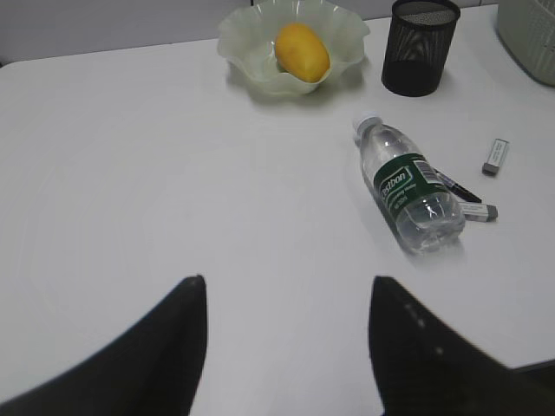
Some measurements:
Q1. For the shortest reach from an image edge to the bottle at pixel <427, 214>, should the arm enter from the right or left edge?
(A) left (B) right
A1. (B)

Q2. If the aim is to nudge the mango so it ends up further from the bottle at pixel <427, 214>, should the gripper contact the mango on its left or right side from the camera's perspective?
(A) left (B) right
A2. (B)

Q3. If you crop this photo a little at a time from the bottom edge, which of the mango or the bottle at pixel <427, 214> gets cut off first?
(A) the bottle (B) the mango
A3. (A)

Q4. From the middle of the image, which direction, right or left, should a sideways sweep go so that it meets the eraser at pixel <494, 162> on its way to the border?
(A) right (B) left
A4. (A)

Q5. As a diptych made by cutting this image in two, which panel omits the eraser, right or left?
(A) right (B) left
A5. (B)

Q6. Which fits the blank to make this false, closer to or farther from: 'the bottle at pixel <427, 214> is ___ the camera than the mango'?
(A) closer to (B) farther from
A6. (B)

